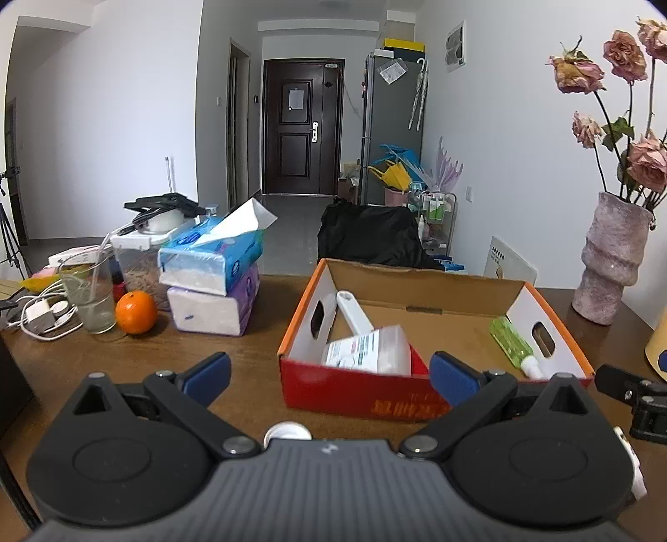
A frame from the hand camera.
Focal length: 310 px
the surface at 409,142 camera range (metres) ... 2.765
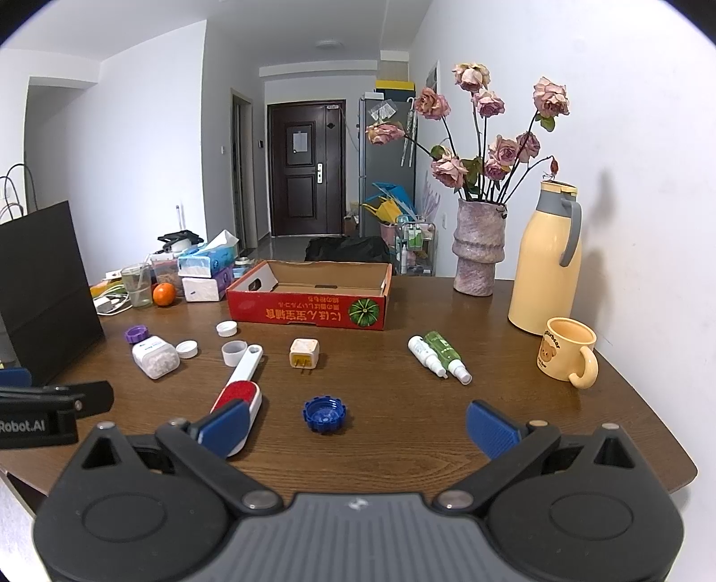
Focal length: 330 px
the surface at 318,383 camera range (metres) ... 0.501
